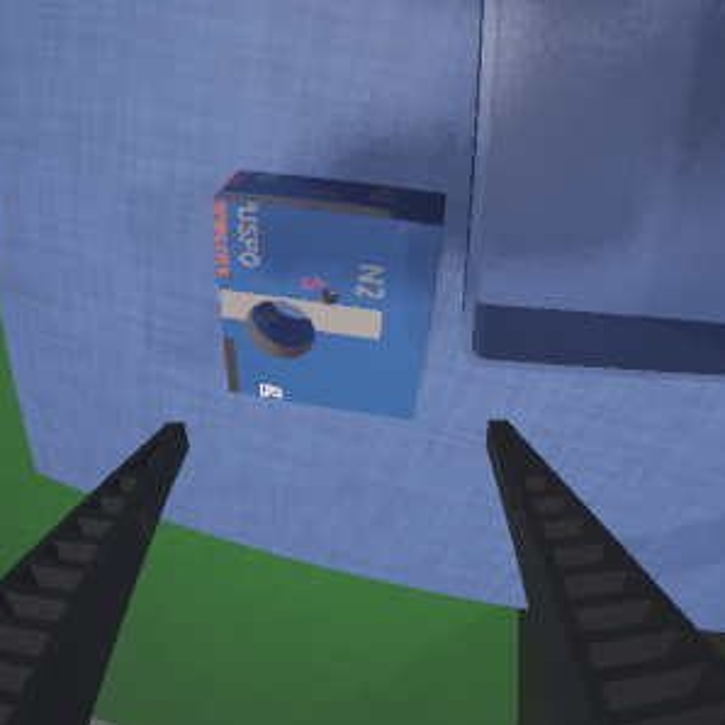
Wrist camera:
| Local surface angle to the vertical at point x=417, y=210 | 1° |
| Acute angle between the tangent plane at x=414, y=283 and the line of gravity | 90° |
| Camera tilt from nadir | 40° |
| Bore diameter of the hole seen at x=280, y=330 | 1.0 in |
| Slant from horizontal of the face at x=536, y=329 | 90° |
